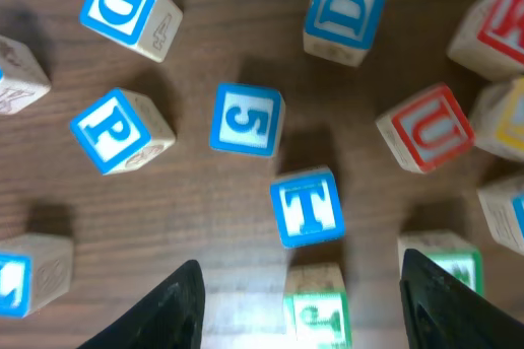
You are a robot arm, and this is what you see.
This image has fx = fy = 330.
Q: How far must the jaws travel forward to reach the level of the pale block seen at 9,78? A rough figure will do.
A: Roughly 9 cm
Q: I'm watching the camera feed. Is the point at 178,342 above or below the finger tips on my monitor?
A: Below
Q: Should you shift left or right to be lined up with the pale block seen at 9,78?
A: Left
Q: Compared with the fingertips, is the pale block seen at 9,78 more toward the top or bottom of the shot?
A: Top
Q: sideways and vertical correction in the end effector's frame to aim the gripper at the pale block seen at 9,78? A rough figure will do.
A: 14 cm left, then 4 cm up
